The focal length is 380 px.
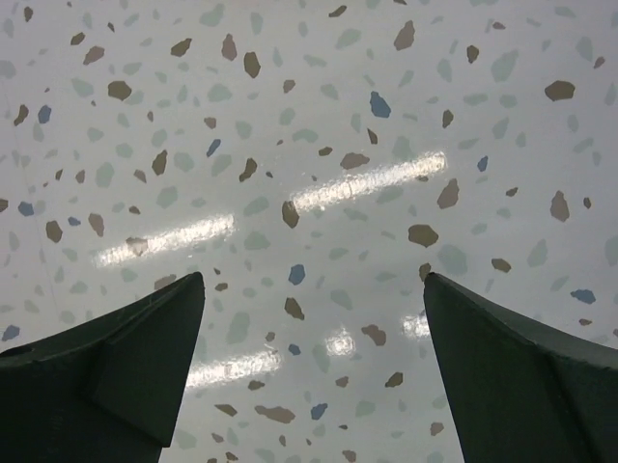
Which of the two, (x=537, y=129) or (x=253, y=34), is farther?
(x=253, y=34)

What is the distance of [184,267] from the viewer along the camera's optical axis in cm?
29.9

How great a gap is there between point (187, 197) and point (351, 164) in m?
0.13

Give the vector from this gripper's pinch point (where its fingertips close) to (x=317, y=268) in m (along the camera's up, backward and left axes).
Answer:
(-0.005, -0.134, -0.002)

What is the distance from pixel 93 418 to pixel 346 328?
0.22 meters

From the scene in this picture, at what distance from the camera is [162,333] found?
10.9 cm

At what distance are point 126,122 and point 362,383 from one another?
27.7cm

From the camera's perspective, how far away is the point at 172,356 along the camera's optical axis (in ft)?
0.38

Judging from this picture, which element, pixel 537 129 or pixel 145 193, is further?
pixel 145 193

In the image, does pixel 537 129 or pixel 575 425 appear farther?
pixel 537 129

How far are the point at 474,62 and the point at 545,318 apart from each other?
0.19 metres

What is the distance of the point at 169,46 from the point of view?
300 millimetres

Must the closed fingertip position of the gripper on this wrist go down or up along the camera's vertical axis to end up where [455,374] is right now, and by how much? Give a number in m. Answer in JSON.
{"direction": "down", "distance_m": 0.025}

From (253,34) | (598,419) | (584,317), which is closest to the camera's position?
(598,419)

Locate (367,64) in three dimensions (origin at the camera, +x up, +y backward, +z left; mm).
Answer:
(128, -278, -37)

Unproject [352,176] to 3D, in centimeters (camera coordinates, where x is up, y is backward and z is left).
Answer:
(4.5, -28.0, -2.7)

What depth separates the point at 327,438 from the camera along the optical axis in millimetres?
283

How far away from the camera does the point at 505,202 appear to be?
265 millimetres

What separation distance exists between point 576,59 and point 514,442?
278 mm

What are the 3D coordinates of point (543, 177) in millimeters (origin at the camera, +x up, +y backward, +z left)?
(41, -261, -157)

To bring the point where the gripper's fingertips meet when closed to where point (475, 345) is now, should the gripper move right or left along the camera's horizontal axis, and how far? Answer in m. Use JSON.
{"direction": "right", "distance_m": 0.044}

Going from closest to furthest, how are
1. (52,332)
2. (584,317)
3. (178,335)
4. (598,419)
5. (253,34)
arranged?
(598,419)
(178,335)
(584,317)
(253,34)
(52,332)

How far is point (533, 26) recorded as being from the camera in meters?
0.26

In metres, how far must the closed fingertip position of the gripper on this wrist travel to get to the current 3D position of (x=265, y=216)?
0.15

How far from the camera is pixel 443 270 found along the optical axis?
0.27 metres

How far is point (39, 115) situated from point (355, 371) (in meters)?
0.33

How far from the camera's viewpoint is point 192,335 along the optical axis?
136 millimetres
